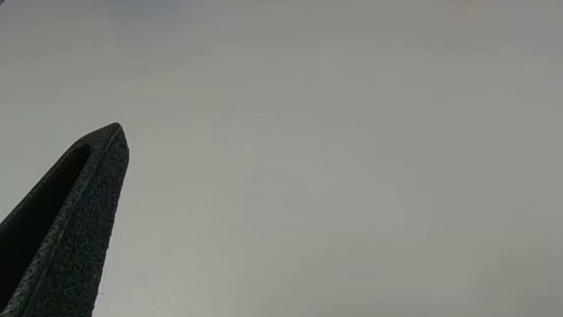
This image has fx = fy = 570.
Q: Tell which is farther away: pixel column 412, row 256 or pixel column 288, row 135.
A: Pixel column 288, row 135 is more distant.
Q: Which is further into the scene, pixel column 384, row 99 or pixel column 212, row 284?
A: Pixel column 384, row 99 is the more distant one.
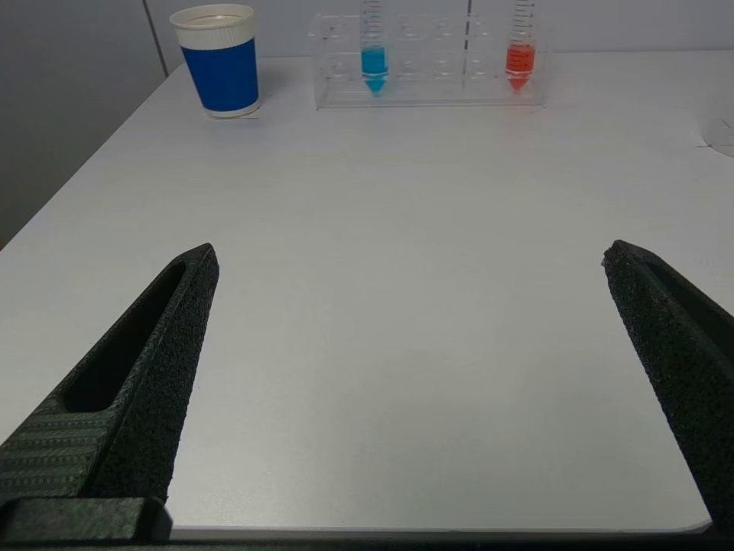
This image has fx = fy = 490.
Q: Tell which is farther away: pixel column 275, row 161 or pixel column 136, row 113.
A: Pixel column 136, row 113 is more distant.
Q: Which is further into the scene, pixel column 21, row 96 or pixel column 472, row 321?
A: Pixel column 21, row 96 is the more distant one.
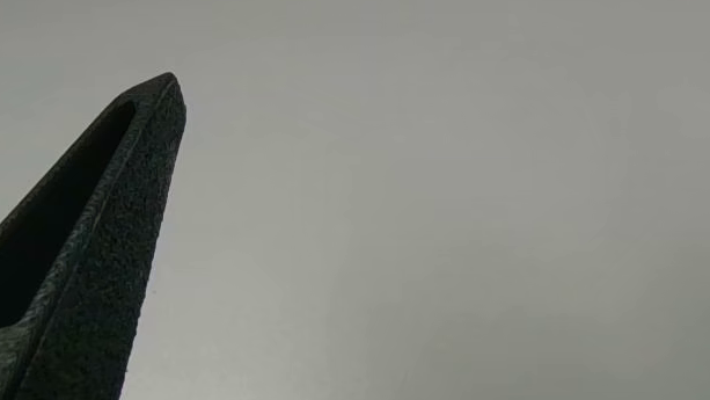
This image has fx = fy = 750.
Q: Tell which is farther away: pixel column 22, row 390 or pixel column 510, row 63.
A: Pixel column 510, row 63 is more distant.
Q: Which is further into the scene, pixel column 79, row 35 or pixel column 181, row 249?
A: Pixel column 79, row 35 is the more distant one.
